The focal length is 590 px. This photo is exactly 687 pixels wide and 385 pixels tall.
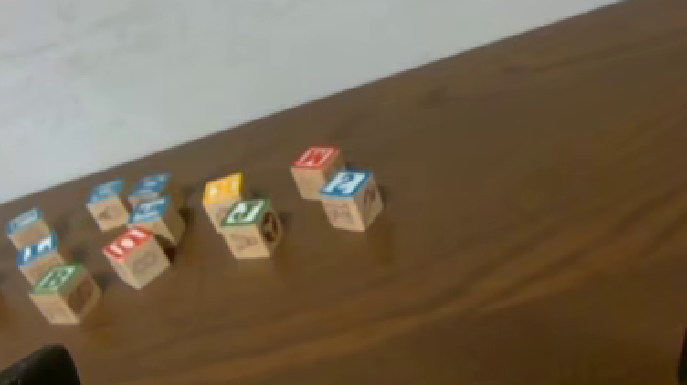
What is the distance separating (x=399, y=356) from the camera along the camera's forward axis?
12.35 inches

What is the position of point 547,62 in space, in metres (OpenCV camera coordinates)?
(0.187, -0.119, 0.533)

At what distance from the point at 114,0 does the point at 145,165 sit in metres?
0.165

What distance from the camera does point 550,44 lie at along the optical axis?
0.559 metres

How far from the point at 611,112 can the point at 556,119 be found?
0.040 meters

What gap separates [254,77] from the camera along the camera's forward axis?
1.983ft

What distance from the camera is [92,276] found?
0.474 meters

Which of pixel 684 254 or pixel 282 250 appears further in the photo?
pixel 282 250

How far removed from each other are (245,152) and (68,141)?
7.93 inches

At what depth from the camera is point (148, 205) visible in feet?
1.552

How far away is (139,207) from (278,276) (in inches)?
5.79

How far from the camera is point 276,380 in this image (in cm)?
32.8

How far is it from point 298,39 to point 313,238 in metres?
0.249

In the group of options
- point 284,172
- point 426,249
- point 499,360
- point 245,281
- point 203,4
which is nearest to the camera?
point 499,360

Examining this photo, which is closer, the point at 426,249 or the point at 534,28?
the point at 426,249

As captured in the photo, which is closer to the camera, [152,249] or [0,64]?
[152,249]

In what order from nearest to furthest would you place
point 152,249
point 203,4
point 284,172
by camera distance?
point 152,249
point 284,172
point 203,4

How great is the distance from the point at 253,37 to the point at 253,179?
15.6 centimetres

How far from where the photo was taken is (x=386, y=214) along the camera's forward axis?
41.9 centimetres

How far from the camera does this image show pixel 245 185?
1.539 feet

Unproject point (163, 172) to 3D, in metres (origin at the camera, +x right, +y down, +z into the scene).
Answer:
(-0.177, -0.020, 0.590)

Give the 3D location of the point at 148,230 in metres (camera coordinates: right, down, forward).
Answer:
(-0.142, 0.028, 0.441)

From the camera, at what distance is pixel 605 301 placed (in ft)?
0.979
